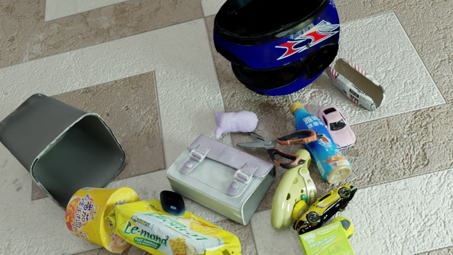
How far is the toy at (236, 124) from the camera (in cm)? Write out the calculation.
Endpoints: (216, 122), (258, 119)
Actual size: about 10.1 cm
Size in pixels = sqrt((258 - 216)^2 + (122 - 119)^2) = 42 px
Focal length: about 470 px
Distance from the camera = focal length * actual size / size in pixels = 470 * 10.1 / 42 = 113.0 cm
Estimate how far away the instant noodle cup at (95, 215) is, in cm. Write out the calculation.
Endpoints: (69, 200), (139, 200)
Actual size: about 14.9 cm
Size in pixels = 139 - 69 = 70 px
Distance from the camera = focal length * actual size / size in pixels = 470 * 14.9 / 70 = 100.0 cm
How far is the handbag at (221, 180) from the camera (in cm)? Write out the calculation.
Endpoints: (178, 156), (263, 197)
Actual size: about 20.5 cm
Size in pixels = sqrt((263 - 178)^2 + (197 - 156)^2) = 94 px
Distance from the camera = focal length * actual size / size in pixels = 470 * 20.5 / 94 = 102.5 cm
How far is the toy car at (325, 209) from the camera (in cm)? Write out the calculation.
Endpoints: (295, 230), (355, 187)
Actual size: about 14.9 cm
Size in pixels = sqrt((355 - 295)^2 + (230 - 187)^2) = 74 px
Distance from the camera = focal length * actual size / size in pixels = 470 * 14.9 / 74 = 94.6 cm
